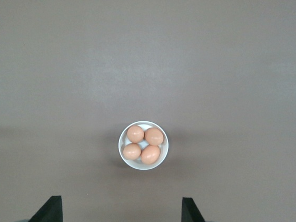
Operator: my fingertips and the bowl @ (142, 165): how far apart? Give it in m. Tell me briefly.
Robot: Distance from the claw tips to the bowl @ (142, 165) is estimated at 0.337 meters.
